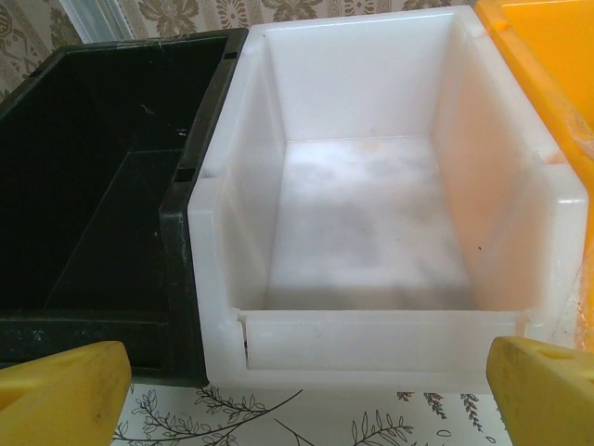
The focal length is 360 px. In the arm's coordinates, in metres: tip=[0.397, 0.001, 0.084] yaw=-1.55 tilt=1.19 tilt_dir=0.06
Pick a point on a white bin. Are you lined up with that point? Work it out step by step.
White bin: at (371, 195)
Where the gripper would land if lowered straight down: (324, 423)
Offset right in the picture ~ 0.035 m
Offset up in the picture ~ 0.120 m
Picture right, in the arm's axes = (cos(yaw), sin(yaw)) = (cos(-1.55), sin(-1.55)) = (0.021, -1.000)
Picture up, in the arm's axes = (-sin(yaw), cos(yaw)) = (1.000, 0.021)
Move = offset right * picture right + offset up * picture up = 0.035 * (0.021, -1.000) + 0.120 * (1.000, 0.021) = (0.121, -0.032) m
Target = tip + move = (0.397, 0.001) + (0.121, -0.032) = (0.518, -0.031) m
Length of the move = sqrt(0.121**2 + (-0.032)**2) = 0.125 m
Lined up (within 0.02 m)? 0.125 >= 0.02, so no
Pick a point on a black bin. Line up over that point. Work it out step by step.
Black bin: at (102, 186)
Where the gripper would land if lowered straight down: (324, 423)
Offset right in the picture ~ -0.144 m
Offset up in the picture ~ 0.146 m
Picture right, in the arm's axes = (cos(yaw), sin(yaw)) = (cos(-1.55), sin(-1.55)) = (0.021, -1.000)
Picture up, in the arm's axes = (-sin(yaw), cos(yaw)) = (1.000, 0.021)
Move = offset right * picture right + offset up * picture up = -0.144 * (0.021, -1.000) + 0.146 * (1.000, 0.021) = (0.143, 0.147) m
Target = tip + move = (0.397, 0.001) + (0.143, 0.147) = (0.540, 0.148) m
Length of the move = sqrt(0.143**2 + 0.147**2) = 0.205 m
Already lined up (within 0.02 m)? 0.205 >= 0.02, so no
